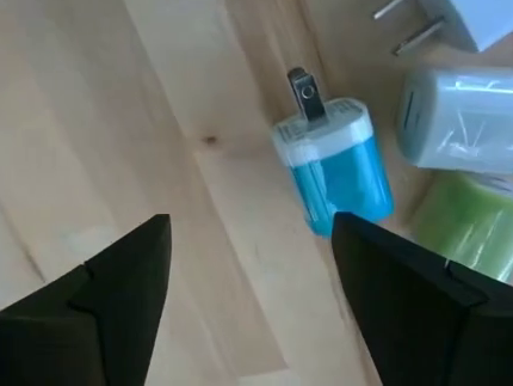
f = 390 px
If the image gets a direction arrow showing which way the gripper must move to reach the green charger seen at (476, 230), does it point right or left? right
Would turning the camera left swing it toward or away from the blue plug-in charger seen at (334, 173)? away from
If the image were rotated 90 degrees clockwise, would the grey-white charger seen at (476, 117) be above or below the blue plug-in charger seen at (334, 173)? below
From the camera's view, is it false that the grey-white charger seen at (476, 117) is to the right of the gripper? no
